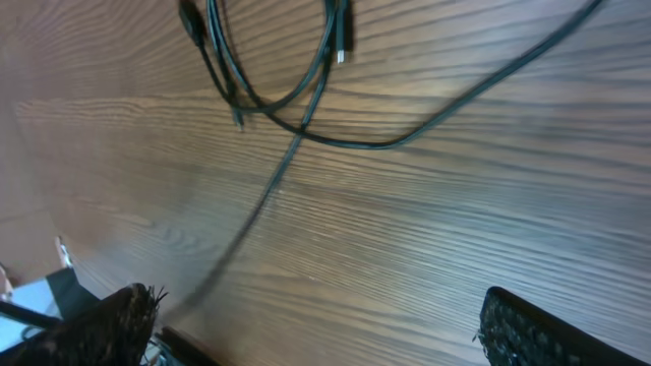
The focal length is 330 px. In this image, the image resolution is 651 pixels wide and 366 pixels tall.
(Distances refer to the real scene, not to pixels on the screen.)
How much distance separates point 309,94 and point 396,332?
19.1 centimetres

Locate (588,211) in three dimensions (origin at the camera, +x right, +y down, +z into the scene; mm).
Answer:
(129, 15, 158)

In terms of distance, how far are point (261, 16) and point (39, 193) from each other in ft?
2.520

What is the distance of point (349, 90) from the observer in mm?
212

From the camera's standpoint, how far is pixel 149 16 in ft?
1.009

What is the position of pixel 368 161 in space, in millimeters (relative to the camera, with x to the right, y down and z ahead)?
(31, -13, 219)

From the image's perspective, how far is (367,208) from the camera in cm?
23.2

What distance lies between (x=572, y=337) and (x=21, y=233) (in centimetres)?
94.7

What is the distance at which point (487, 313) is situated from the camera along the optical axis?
0.300 ft

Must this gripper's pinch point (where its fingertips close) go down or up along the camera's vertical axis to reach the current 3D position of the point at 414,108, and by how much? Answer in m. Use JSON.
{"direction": "up", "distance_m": 0.077}

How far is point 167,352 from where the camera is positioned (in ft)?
1.626

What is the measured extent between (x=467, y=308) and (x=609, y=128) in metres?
0.129

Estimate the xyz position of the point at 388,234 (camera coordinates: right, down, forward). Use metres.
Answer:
(0.045, 0.037, 0.229)

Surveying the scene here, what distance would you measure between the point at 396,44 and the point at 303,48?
0.217 feet

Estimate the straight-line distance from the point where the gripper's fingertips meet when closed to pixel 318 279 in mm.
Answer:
196

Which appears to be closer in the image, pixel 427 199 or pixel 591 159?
pixel 591 159

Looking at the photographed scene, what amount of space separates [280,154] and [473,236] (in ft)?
0.497

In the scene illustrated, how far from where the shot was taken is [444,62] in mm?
174

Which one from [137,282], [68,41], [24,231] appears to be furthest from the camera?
[24,231]

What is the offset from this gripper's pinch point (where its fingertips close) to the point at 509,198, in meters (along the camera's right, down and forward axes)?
(0.101, -0.025, 0.082)

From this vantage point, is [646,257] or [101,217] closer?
[646,257]

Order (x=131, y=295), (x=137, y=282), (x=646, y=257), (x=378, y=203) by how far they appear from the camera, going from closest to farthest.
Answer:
(x=131, y=295) < (x=646, y=257) < (x=378, y=203) < (x=137, y=282)

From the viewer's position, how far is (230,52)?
10.25 inches

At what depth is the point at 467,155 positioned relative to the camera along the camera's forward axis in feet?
0.597

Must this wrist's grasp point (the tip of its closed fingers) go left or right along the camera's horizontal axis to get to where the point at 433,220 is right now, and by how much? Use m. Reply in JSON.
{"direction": "right", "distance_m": 0.070}

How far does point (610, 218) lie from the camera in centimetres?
15.4
